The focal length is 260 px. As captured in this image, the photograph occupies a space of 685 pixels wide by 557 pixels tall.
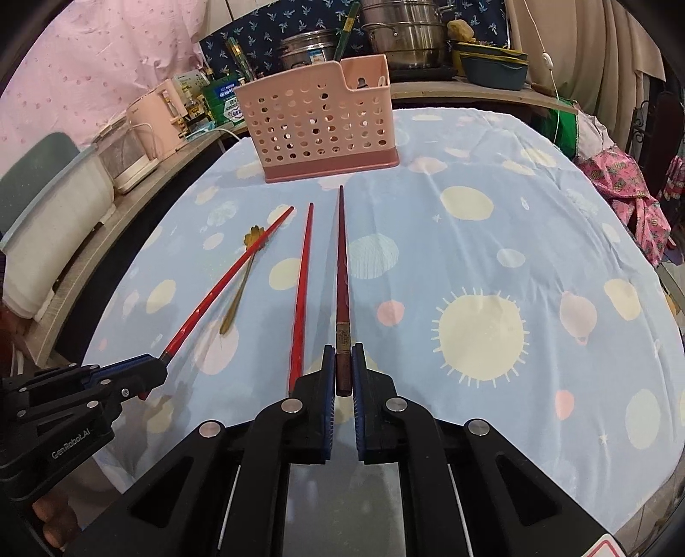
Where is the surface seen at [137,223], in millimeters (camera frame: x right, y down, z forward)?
(-481, -151, 466)

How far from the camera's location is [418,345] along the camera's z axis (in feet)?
0.517

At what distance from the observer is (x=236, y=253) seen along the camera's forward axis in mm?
256

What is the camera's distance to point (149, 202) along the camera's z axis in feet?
1.427

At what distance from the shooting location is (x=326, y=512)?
0.104 meters

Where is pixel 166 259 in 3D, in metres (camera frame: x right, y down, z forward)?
(-0.230, -0.036, 0.286)

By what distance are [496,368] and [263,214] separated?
0.275 m

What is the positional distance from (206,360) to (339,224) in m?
0.164

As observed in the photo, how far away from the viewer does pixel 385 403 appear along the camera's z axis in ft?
0.245

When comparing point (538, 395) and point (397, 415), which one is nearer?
point (397, 415)

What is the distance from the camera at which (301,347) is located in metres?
0.172

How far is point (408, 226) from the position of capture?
0.735 ft

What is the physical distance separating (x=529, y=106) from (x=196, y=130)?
3.736ft

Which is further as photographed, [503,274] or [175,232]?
[175,232]

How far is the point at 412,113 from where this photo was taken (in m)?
0.452

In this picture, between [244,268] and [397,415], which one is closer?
[397,415]

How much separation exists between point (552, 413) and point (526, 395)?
0.023 metres
